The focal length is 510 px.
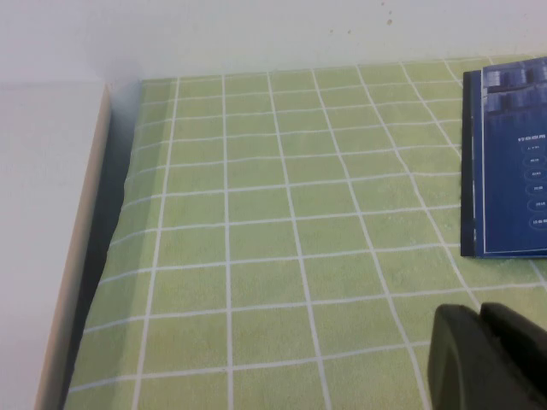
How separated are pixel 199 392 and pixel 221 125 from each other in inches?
11.46

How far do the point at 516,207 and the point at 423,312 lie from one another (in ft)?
0.40

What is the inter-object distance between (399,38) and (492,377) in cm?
56.5

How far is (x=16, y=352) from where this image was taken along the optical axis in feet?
1.02

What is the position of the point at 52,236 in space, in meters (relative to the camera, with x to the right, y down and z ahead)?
(-0.164, 0.018, 0.392)

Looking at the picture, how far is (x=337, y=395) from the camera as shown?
0.28 metres

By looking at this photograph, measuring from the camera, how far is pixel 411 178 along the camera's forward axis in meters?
0.43

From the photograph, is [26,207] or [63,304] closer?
[63,304]

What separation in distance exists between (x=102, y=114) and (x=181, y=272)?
269 mm

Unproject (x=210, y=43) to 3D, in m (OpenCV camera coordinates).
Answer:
(-0.066, -0.186, 0.571)

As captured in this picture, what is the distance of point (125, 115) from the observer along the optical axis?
613 millimetres

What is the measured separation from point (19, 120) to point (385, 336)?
0.43 m

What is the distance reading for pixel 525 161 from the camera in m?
0.41

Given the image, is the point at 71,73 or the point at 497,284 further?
the point at 71,73

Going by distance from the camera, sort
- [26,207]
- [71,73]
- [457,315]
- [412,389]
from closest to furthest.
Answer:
[457,315] → [412,389] → [26,207] → [71,73]

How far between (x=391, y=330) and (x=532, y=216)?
142mm

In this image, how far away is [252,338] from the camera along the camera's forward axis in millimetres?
310

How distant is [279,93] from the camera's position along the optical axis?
558 millimetres

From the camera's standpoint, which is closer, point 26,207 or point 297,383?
point 297,383

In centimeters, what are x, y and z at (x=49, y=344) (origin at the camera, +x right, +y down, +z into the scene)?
(-13.4, 8.1, 31.7)

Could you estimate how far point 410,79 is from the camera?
57.0 centimetres

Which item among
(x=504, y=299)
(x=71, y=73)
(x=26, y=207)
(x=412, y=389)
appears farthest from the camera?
(x=71, y=73)

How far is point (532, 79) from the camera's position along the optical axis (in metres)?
0.48
